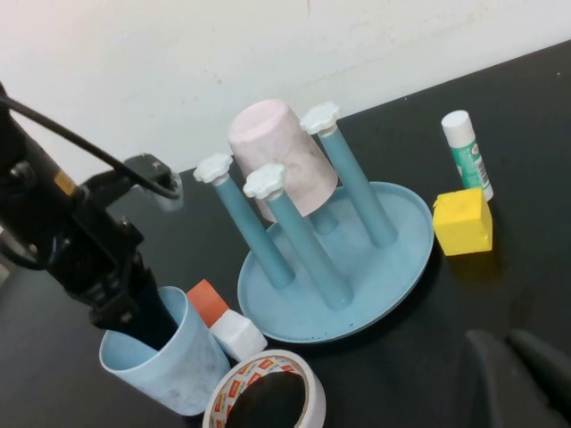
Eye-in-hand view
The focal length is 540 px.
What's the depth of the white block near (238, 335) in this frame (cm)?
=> about 39.1cm
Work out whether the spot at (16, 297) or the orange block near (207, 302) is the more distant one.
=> the spot at (16, 297)
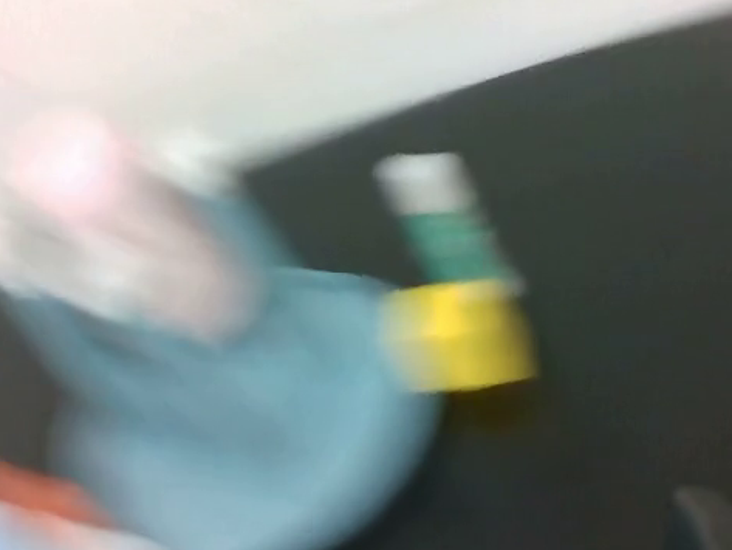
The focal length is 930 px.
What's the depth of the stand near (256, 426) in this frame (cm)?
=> about 39.2cm
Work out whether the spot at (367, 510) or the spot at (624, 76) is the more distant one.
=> the spot at (624, 76)
